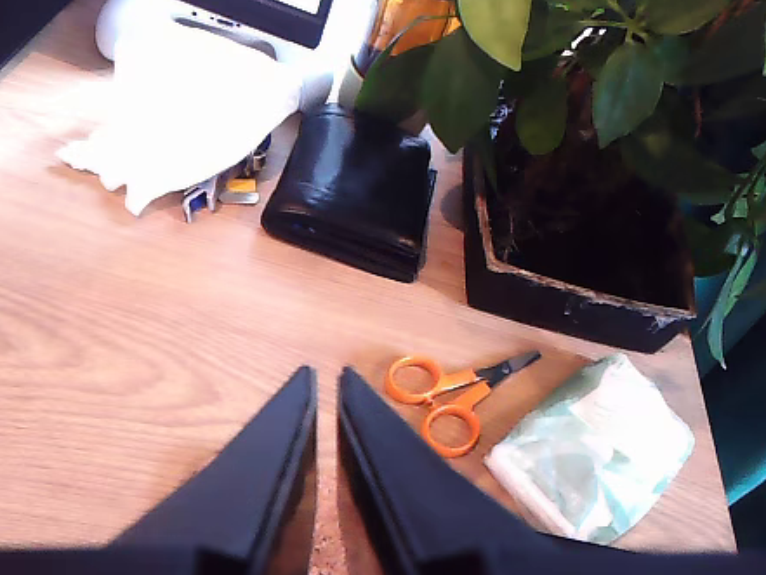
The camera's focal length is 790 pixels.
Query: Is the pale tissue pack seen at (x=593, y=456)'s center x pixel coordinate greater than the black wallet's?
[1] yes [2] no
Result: 1
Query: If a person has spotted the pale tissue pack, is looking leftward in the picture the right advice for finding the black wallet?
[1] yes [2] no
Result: 1
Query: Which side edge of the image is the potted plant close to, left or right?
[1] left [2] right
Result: 2
